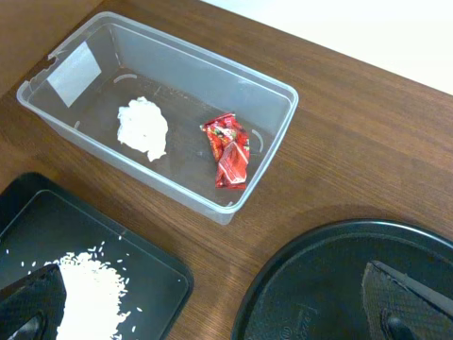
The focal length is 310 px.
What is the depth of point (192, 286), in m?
0.37
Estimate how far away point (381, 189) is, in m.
0.43
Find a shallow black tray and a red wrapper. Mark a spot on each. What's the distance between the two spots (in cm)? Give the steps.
Shallow black tray: pixel (38, 222), depth ≈ 40.2 cm
Red wrapper: pixel (226, 133), depth ≈ 42.8 cm
Offset in the image plane ≈ 27.7 cm
Depth offset = 42.8 − 40.2 = 2.6 cm
Distance = √(offset in the image plane² + depth offset²) = √(27.7² + 2.6²) = 27.8 cm
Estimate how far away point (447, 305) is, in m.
0.07
